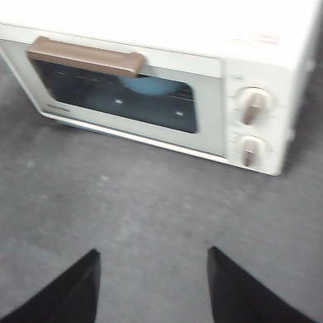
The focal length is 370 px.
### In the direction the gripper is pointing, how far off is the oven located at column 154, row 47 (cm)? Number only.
27.6

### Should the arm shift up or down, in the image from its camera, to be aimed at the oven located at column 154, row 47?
up

